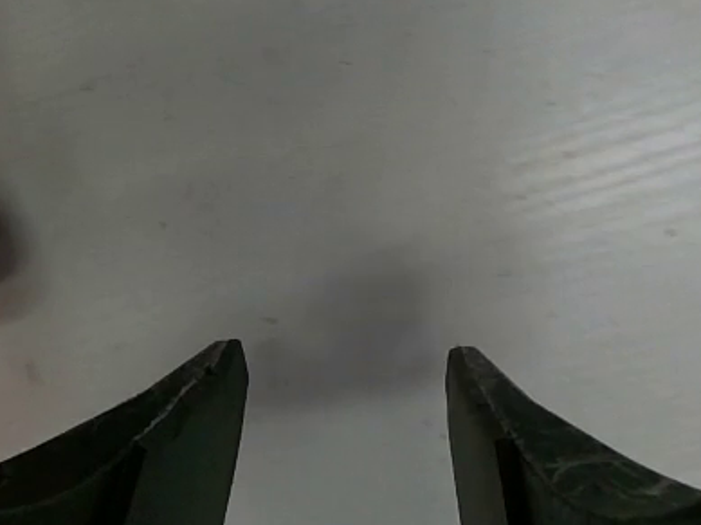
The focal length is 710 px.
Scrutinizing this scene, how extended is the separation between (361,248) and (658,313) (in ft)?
0.24

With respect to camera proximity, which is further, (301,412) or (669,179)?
(301,412)

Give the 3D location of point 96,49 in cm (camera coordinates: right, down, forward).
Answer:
(-5.5, -4.6, 15.6)

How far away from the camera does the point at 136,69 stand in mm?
157

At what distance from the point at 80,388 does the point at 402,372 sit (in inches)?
3.40

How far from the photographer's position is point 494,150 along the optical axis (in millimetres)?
156

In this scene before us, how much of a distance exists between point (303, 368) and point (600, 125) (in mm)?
92

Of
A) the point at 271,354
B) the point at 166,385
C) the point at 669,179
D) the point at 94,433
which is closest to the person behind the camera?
the point at 94,433

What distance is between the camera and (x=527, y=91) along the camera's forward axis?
15.1cm

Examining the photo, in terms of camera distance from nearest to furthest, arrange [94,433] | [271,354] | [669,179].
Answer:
[94,433] < [669,179] < [271,354]

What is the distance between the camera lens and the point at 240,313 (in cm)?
17.6

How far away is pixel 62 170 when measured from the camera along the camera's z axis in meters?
0.17

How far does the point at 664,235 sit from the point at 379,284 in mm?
66

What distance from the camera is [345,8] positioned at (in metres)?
0.15

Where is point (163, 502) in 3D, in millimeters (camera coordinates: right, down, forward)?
(-25, 33, 96)

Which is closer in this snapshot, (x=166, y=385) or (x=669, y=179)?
(x=166, y=385)

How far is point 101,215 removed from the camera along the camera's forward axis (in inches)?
6.72

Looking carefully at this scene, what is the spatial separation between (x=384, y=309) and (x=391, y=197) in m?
0.03

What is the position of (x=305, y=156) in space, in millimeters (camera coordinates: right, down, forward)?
(-10, -24, 161)

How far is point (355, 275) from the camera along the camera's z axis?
6.69 inches

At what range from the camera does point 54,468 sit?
82 millimetres

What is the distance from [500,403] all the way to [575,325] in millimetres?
71
